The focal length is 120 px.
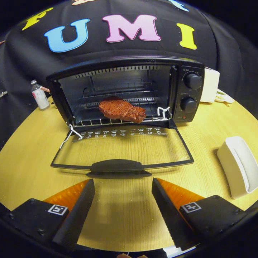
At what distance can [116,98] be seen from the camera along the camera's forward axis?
28.5 centimetres

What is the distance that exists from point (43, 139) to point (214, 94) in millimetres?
646

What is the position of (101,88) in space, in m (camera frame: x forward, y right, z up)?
(0.404, -0.100, 0.174)

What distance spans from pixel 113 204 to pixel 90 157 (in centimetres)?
12.6

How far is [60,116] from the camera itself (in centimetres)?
41.5

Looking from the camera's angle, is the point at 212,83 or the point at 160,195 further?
the point at 212,83

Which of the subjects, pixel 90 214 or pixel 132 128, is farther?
pixel 132 128

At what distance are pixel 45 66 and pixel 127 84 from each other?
648mm

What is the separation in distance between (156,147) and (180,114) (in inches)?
4.23

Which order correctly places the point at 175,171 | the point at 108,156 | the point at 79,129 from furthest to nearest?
the point at 79,129 > the point at 108,156 > the point at 175,171

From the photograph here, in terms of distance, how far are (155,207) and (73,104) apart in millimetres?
312

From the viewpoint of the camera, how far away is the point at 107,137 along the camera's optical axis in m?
0.287

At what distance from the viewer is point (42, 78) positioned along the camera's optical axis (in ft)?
1.929

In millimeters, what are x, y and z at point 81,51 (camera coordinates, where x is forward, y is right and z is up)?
(545, -292, 584)

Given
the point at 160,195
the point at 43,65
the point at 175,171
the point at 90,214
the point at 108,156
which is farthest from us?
the point at 43,65

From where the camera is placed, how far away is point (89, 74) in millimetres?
194

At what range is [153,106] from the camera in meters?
0.317

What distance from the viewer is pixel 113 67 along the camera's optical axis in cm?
18.2

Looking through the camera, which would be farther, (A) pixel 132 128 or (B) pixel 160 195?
(A) pixel 132 128

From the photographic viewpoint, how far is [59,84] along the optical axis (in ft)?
0.661

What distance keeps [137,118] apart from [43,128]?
1.214 feet

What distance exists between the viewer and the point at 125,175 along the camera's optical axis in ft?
0.652

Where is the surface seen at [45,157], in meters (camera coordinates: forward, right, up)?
(0.244, -0.220, -0.086)
